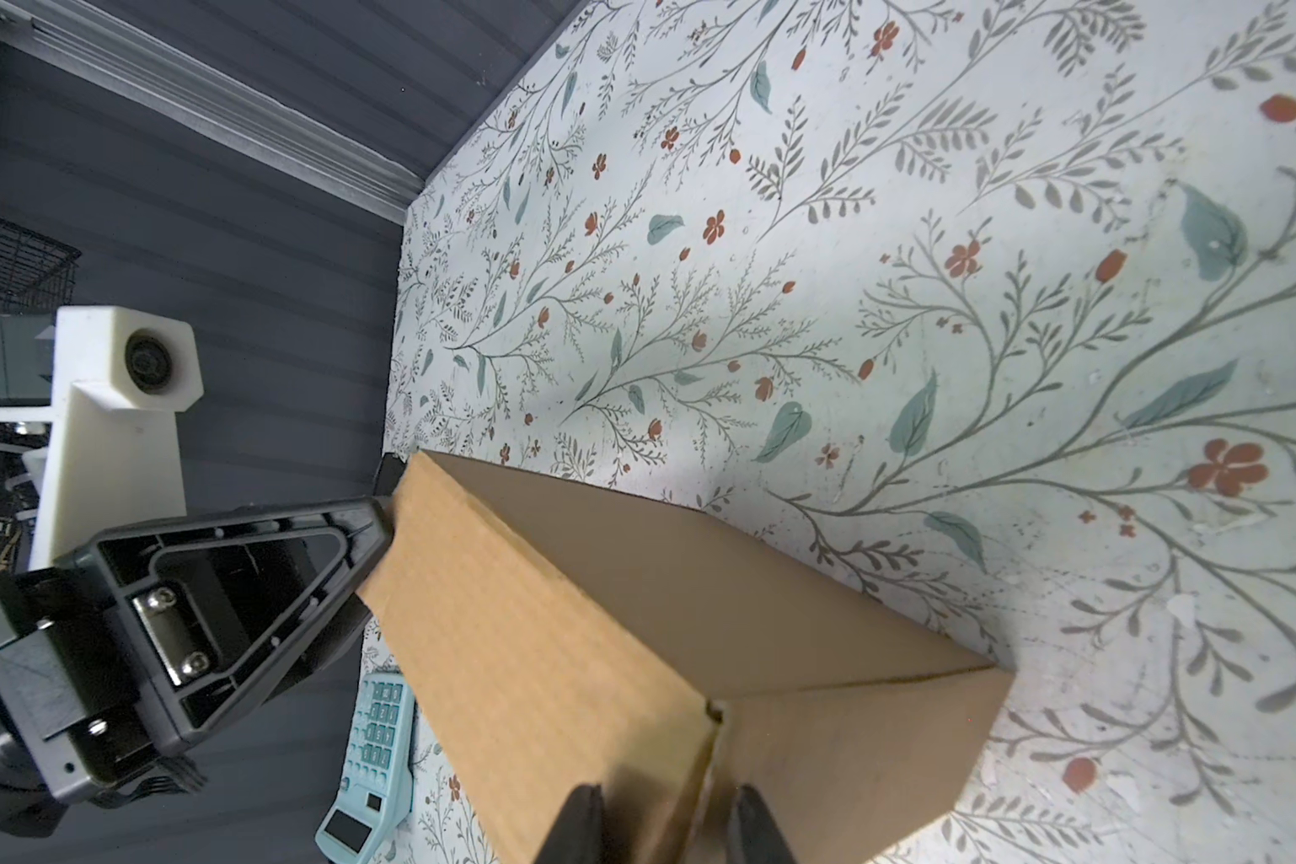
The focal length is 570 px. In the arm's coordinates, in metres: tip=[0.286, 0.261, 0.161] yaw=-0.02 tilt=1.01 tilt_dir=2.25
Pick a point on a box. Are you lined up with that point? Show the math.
Box: at (587, 629)
Going straight down, the gripper lands at: (659, 817)
Gap right in the picture ≈ -0.017 m
Gap up in the picture ≈ 0.029 m
Picture right, in the arm's axes = (cos(yaw), sin(yaw)) = (cos(-0.02), sin(-0.02)) = (1.000, -0.020)
Picture up, in the arm's axes = (-sin(yaw), cos(yaw)) = (0.020, 1.000)
Move = gap right · picture right + gap up · picture up = -0.017 · (1.000, -0.020) + 0.029 · (0.020, 1.000) = (-0.016, 0.029) m
New position = tip + move = (0.286, 0.261) + (-0.016, 0.029) = (0.270, 0.290) m
Distance to move = √((-0.016)² + 0.029²) = 0.033 m
Lined up (within 0.02 m)? 0.033 ≥ 0.02, so no
